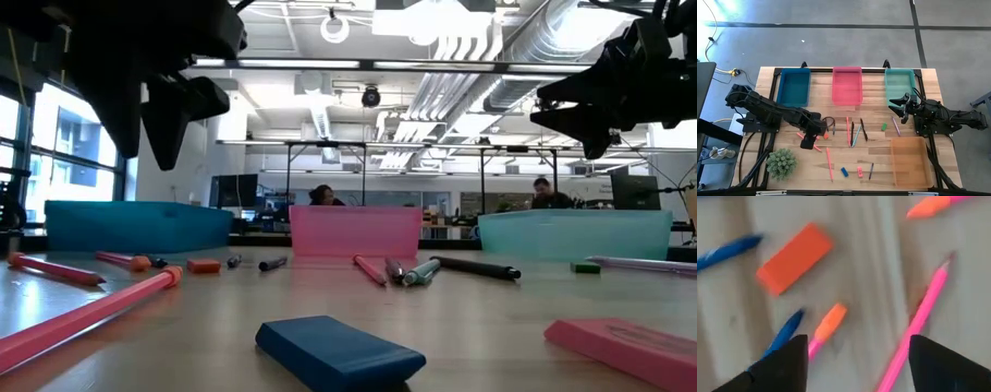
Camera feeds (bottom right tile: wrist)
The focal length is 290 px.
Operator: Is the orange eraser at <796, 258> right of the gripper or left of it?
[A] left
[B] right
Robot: [A] left
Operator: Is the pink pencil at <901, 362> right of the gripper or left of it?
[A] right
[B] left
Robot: [A] right
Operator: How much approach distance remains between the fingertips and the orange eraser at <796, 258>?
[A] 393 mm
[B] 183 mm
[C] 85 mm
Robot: [C] 85 mm
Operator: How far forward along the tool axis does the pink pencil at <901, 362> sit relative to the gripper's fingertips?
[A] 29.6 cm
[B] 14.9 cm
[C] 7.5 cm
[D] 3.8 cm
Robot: [C] 7.5 cm
